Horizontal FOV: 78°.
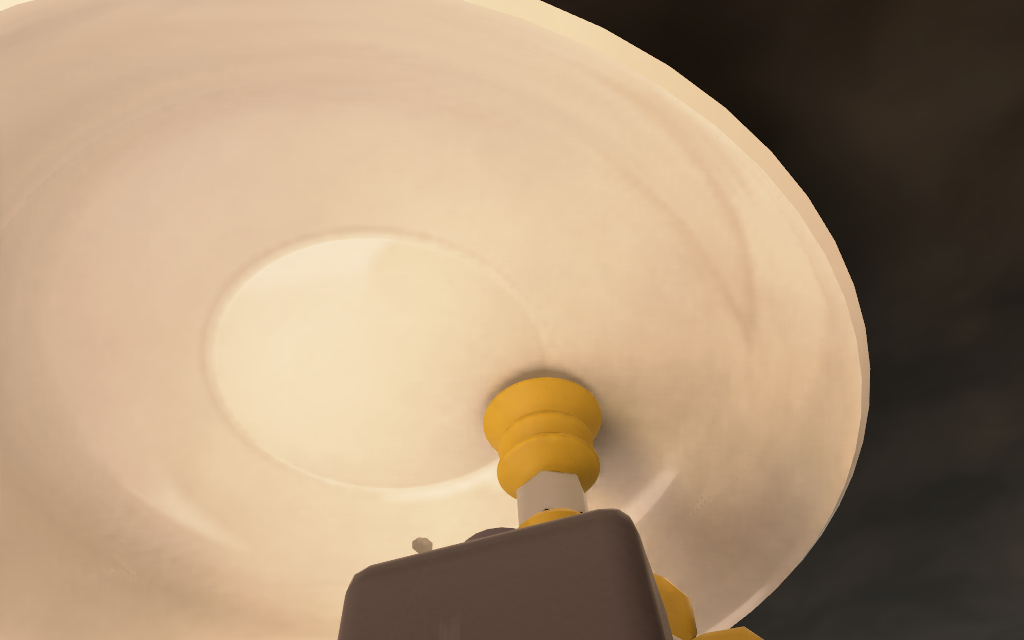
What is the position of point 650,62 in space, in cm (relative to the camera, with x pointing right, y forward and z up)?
(1.4, 6.3, 2.6)

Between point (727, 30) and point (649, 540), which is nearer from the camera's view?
point (727, 30)

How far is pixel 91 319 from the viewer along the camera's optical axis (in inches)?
4.35

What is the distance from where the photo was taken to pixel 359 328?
0.398 ft

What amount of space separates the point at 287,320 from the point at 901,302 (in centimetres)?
12.5

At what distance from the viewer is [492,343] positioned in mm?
125

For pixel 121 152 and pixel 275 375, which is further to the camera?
pixel 275 375

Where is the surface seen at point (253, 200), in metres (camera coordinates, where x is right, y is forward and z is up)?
(-0.041, 0.101, 0.019)

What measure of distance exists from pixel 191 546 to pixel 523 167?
115 millimetres

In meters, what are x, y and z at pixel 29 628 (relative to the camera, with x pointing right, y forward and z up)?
(-0.092, 0.121, -0.059)

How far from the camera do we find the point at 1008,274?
0.131 m

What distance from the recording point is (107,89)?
0.079 meters

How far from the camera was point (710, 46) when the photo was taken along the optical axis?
10.1cm

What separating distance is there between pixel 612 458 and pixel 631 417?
0.012 metres

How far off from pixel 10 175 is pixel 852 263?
14.3cm

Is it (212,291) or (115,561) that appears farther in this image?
(115,561)

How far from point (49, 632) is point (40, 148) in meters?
0.096

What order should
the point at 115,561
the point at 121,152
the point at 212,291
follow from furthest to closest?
the point at 115,561 → the point at 212,291 → the point at 121,152

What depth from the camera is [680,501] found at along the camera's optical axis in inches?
5.35

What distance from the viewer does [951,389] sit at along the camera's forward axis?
149 millimetres

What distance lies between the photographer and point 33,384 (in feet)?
0.374

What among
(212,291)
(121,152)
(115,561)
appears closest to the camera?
(121,152)

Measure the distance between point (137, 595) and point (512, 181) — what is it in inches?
4.72
